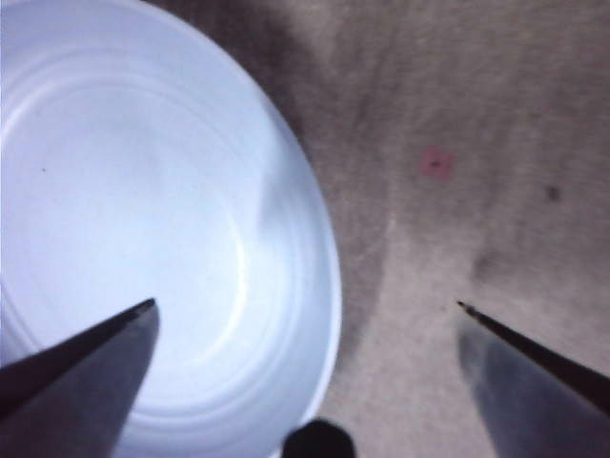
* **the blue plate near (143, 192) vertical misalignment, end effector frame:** 0.8 in up.
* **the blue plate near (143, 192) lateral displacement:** 2.8 in to the left.
